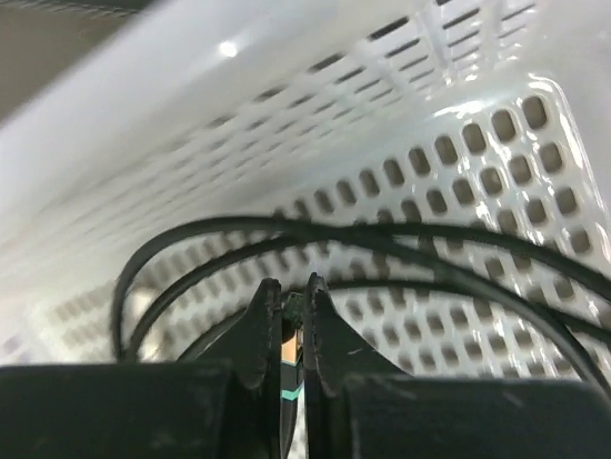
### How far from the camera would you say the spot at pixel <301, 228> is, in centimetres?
16.0 cm

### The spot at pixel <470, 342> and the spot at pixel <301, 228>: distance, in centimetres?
8.2 cm

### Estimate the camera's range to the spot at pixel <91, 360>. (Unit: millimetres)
226 mm

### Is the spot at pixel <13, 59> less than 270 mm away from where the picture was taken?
yes

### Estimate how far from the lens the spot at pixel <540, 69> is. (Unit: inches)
5.4 in

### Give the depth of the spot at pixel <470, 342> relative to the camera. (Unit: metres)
0.173 m

